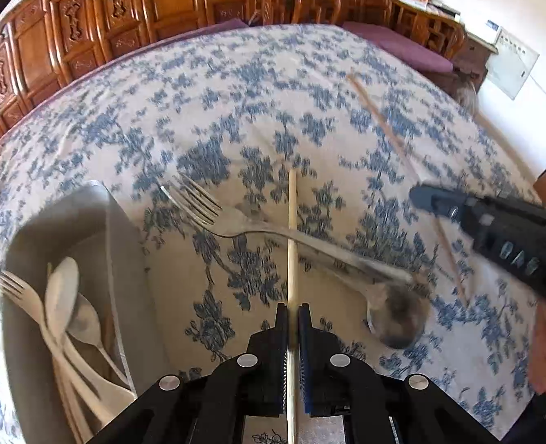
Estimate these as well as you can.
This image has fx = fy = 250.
**does the steel fork seen at x=228, y=219 sit further than 6 inches away from the lens**
Yes

**Depth estimate for point x=325, y=399, please. (Unit: inches) No need to be exact.**
2

**What's the range from the camera to the steel spoon seen at x=396, y=318? (Unit: inches) No need to be exact.**
6

**please estimate depth for the dark chopstick seen at x=379, y=117
(Unit: inches) No need to be exact.**
10

**How far off is the pale bamboo chopstick seen at x=292, y=271 from whoever took this picture? (Unit: inches) No need to be exact.**
6

**How far does point x=149, y=187 lie from the point of view of this shot? (Unit: inches) No need to be exact.**
8

**Is the grey utensil tray seen at x=89, y=215 or is point x=420, y=148 the farther one from the camera?**
point x=420, y=148

